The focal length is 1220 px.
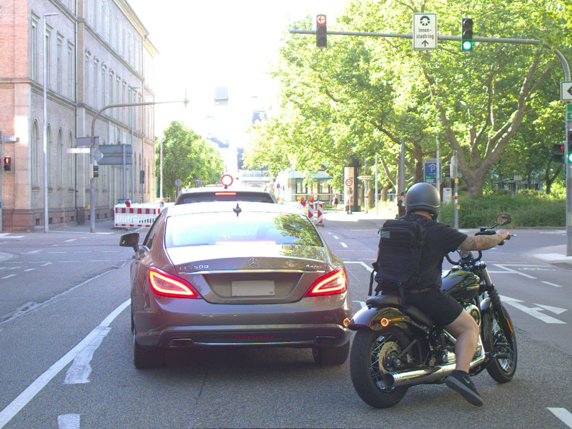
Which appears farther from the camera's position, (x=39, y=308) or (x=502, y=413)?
(x=39, y=308)

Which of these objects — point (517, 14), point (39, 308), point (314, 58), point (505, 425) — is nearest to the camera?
point (505, 425)

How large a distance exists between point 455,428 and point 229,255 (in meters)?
2.54

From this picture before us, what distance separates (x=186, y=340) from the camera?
31.4 ft

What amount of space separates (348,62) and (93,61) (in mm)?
19867

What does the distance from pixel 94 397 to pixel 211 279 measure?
1.31 m

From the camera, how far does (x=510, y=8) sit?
49462 millimetres

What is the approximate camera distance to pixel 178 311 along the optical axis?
9.60m

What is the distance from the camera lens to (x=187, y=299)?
9658 mm

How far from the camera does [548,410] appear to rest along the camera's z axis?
8.87 meters

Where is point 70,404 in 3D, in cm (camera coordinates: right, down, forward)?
(-157, 137, 890)

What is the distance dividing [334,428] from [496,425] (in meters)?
1.10

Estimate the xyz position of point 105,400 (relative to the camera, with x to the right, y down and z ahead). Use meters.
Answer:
(-1.34, 1.37, 9.10)

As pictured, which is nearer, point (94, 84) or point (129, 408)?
point (129, 408)

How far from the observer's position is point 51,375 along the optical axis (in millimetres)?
10478

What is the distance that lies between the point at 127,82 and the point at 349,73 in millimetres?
13864

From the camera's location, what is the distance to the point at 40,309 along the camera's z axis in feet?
54.0

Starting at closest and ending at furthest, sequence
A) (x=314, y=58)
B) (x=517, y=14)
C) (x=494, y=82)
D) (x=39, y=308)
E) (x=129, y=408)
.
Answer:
(x=129, y=408)
(x=39, y=308)
(x=517, y=14)
(x=494, y=82)
(x=314, y=58)

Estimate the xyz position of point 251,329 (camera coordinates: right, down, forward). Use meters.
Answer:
(-0.27, 0.90, 9.58)

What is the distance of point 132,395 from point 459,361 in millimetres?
2497

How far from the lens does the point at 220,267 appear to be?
381 inches

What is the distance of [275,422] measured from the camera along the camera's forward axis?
8150mm

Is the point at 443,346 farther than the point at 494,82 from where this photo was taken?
No
